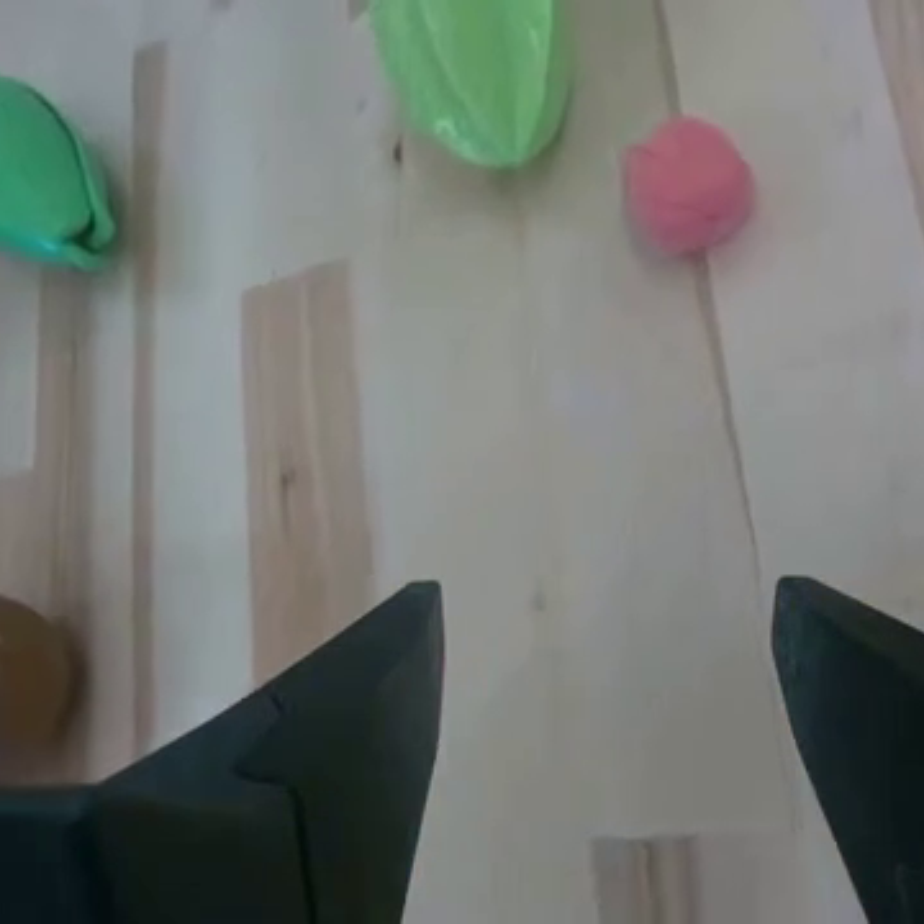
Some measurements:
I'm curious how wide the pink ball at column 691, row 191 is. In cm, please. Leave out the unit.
2.5

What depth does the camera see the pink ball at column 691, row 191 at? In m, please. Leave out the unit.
0.173

